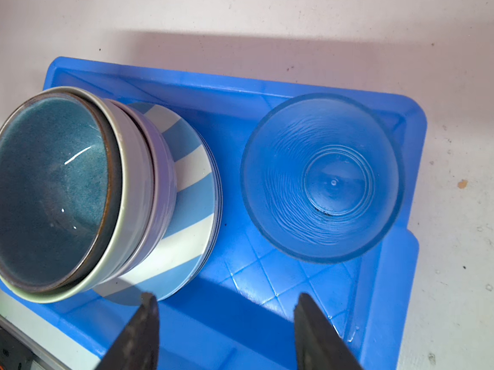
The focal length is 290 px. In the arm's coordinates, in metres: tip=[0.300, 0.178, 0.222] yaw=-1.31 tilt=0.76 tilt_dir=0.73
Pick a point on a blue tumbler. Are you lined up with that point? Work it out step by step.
Blue tumbler: pixel (321, 180)
Where the gripper would land if lowered vertically: (308, 240)
Offset right in the picture ≈ 0.017 m
Offset up in the picture ≈ 0.053 m
Picture right, in the arm's axes = (cos(yaw), sin(yaw)) = (cos(-1.31), sin(-1.31)) = (0.258, -0.966)
Picture up, in the arm's axes = (-sin(yaw), cos(yaw)) = (0.966, 0.258)
Move = offset right × picture right + offset up × picture up = 0.017 × (0.258, -0.966) + 0.053 × (0.966, 0.258) = (0.056, -0.003) m
New position = tip + move = (0.300, 0.178) + (0.056, -0.003) = (0.356, 0.175) m
Length of the move = √(0.056² + (-0.003)²) = 0.056 m
Lined up (within 0.02 m)? 0.056 ≥ 0.02, so no
